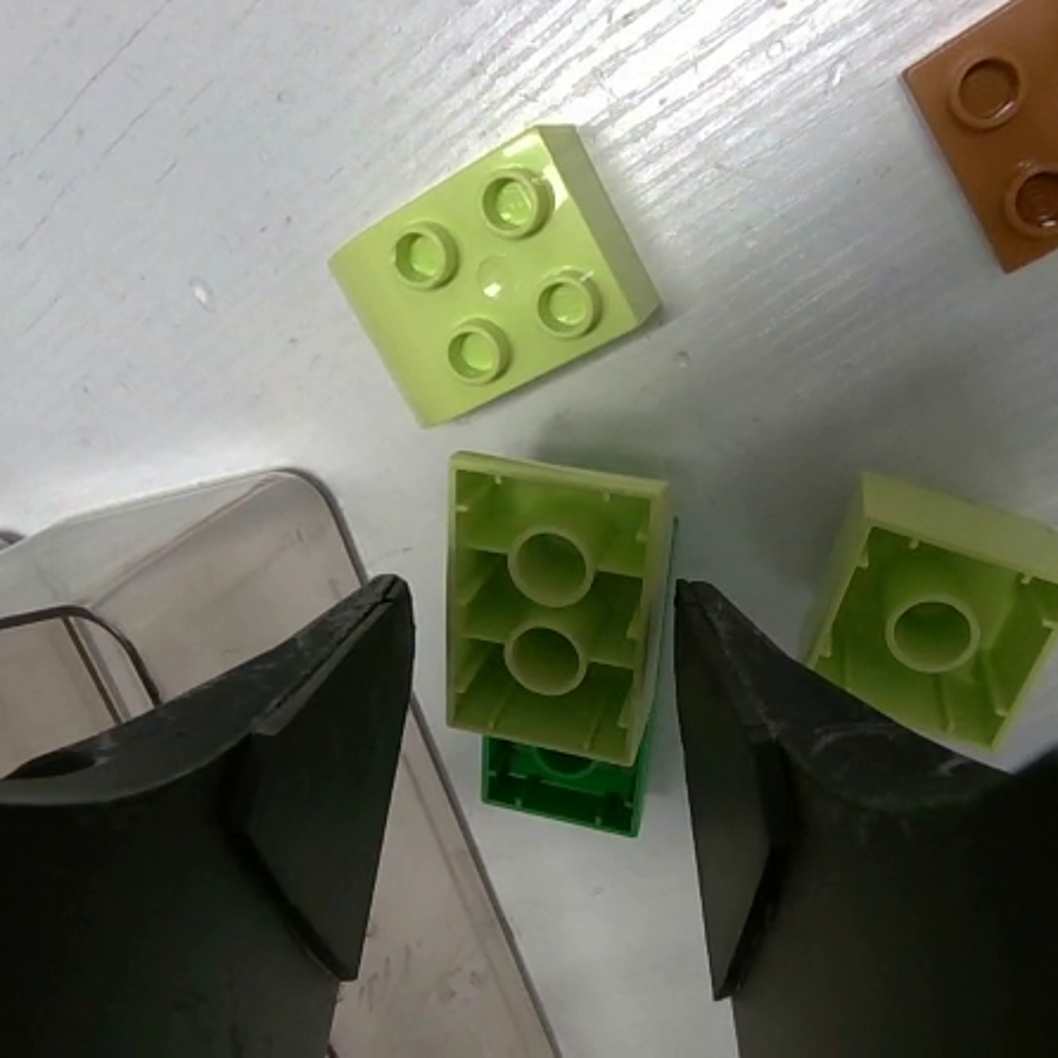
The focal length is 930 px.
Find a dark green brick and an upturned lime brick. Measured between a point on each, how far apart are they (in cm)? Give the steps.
Dark green brick: pixel (570, 786), depth ≈ 18.2 cm
Upturned lime brick: pixel (558, 575), depth ≈ 14.3 cm
Offset in the image plane ≈ 4.4 cm
Depth offset = 18.2 - 14.3 = 3.9 cm
Distance = sqrt(offset in the image plane^2 + depth offset^2) = sqrt(4.4^2 + 3.9^2) = 5.9 cm
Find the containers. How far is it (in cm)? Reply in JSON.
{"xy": [186, 575], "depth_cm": 14.3}
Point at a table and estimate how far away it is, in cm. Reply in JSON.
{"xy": [117, 160], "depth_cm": 16.6}
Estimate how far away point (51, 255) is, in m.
0.18
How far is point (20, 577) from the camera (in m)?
0.15
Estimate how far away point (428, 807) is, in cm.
20.3
